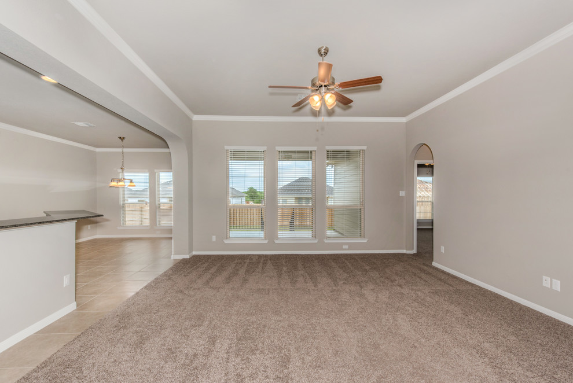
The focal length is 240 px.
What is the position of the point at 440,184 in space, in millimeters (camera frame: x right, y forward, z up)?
(2772, 4230, 130)

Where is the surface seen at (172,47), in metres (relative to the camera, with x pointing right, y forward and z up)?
(-1.28, 2.64, 1.61)

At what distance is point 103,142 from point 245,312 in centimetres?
662

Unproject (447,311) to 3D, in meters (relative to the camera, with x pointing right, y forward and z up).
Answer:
(1.86, 2.72, -1.39)

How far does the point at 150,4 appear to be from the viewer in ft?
6.70

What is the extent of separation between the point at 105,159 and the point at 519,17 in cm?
943

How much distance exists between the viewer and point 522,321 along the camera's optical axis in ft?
8.18

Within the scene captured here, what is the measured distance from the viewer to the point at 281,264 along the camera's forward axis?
451cm

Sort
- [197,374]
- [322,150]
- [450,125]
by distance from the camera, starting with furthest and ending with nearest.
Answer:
[322,150] > [450,125] > [197,374]

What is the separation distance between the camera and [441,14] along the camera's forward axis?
2.18 meters

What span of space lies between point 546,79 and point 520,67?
37 centimetres

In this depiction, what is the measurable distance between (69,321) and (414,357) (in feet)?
11.6

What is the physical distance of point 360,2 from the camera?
6.67 ft

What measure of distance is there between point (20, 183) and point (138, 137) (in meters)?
2.56

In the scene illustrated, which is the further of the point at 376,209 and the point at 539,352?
the point at 376,209

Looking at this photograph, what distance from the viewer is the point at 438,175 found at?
14.0ft

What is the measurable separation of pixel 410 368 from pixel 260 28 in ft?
10.9

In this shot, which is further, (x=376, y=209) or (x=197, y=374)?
(x=376, y=209)

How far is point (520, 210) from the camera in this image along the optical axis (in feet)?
9.48

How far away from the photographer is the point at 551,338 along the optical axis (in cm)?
221

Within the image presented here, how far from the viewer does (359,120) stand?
17.0ft

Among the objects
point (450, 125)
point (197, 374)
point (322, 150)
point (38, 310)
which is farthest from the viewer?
point (322, 150)

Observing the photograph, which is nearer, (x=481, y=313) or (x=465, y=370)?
(x=465, y=370)
